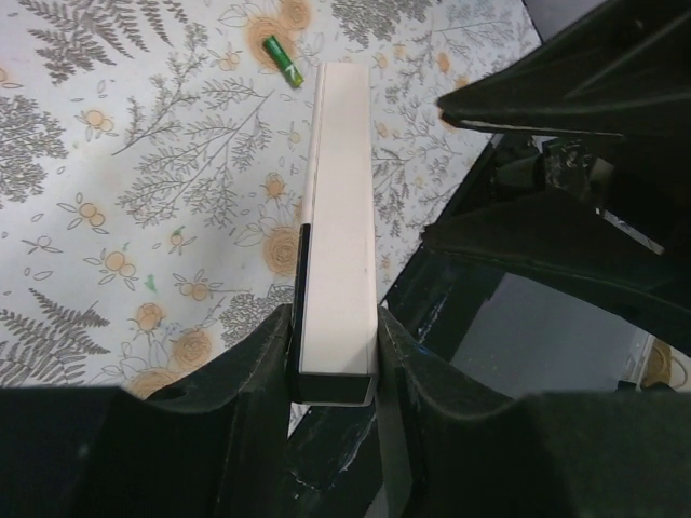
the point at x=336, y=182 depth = 5.9 inches
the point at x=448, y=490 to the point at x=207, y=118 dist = 12.5 inches
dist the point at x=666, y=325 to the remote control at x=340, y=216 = 4.9 inches
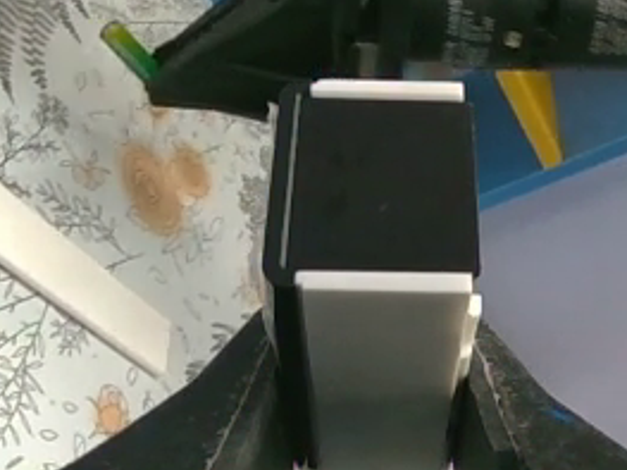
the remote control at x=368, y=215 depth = 3.9 inches
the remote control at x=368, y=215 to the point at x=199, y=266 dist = 13.7 inches
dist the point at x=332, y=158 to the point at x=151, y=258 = 12.5 inches
